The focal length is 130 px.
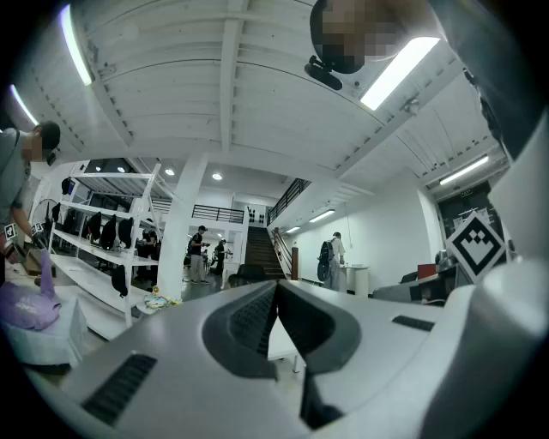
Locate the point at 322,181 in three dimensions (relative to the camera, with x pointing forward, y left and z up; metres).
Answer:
(2.297, -0.867, 0.717)

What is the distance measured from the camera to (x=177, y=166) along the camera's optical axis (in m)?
4.654

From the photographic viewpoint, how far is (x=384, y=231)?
2283 millimetres

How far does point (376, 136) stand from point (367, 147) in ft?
0.657

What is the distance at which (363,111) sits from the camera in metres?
1.112

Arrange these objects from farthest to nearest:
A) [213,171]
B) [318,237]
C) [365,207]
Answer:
[213,171]
[318,237]
[365,207]

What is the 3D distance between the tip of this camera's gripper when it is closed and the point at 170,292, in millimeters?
1719

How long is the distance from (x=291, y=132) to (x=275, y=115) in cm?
33.3

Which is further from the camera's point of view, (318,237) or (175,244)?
(318,237)

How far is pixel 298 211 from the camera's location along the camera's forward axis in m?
4.181

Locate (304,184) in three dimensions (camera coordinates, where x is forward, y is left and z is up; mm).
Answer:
(3729, -841, 1036)

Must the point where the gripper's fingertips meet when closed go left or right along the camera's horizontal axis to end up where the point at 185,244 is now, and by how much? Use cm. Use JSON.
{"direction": "left", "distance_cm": 115.9}

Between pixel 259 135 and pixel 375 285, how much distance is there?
3627mm

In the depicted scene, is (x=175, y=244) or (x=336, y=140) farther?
(x=336, y=140)

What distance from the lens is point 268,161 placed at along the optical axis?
6.374 feet

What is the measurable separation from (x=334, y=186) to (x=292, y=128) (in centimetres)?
145.9

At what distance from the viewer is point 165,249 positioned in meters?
1.171

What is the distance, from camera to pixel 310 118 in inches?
53.40

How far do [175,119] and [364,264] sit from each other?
447.1 cm

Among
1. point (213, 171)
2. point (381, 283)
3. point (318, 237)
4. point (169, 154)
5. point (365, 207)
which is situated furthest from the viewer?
point (213, 171)

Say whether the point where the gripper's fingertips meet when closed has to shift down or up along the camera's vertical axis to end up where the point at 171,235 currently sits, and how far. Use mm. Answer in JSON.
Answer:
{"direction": "down", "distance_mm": 127}

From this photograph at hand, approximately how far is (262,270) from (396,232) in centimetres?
265.1

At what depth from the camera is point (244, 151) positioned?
72.34 inches

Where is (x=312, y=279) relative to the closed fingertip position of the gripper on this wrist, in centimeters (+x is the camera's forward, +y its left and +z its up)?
(430.3, -134.6, -217.1)

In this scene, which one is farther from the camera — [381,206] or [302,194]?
[302,194]

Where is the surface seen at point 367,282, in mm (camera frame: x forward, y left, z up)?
(2256, -1948, -1341)

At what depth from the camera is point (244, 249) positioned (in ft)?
10.557
